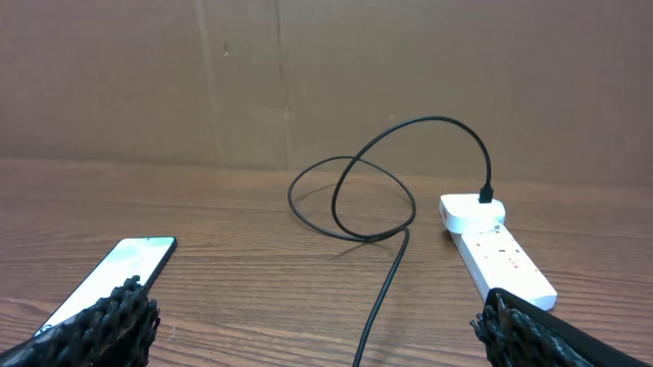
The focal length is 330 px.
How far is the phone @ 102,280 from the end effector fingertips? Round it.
37 cm
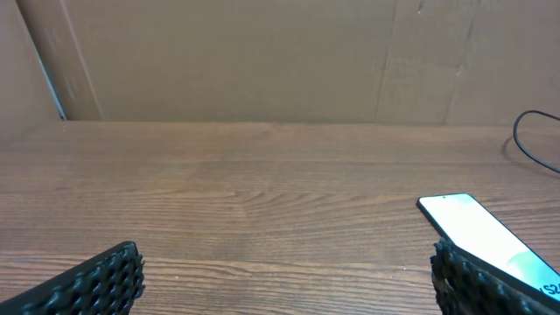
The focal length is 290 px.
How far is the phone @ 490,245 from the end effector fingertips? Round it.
31 cm
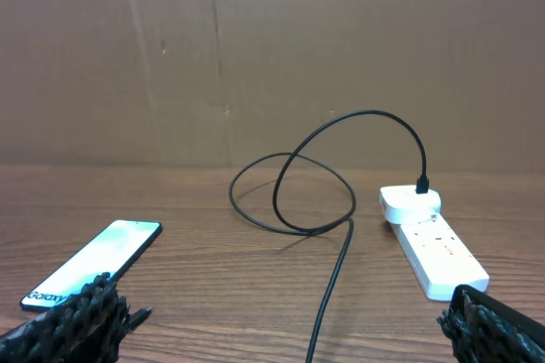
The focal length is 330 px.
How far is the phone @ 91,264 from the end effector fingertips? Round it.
37 cm
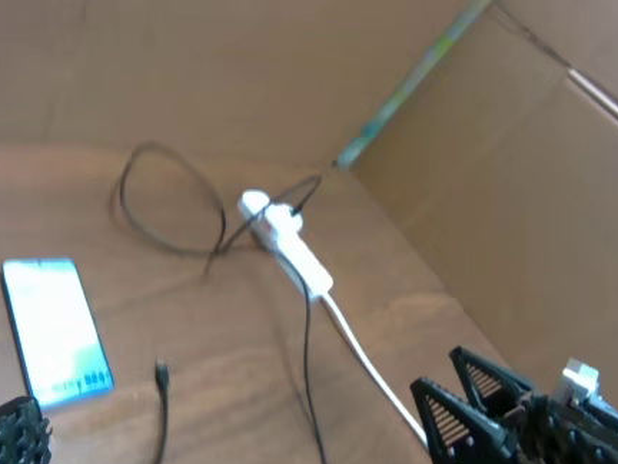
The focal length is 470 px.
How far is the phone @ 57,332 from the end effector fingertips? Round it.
41 cm
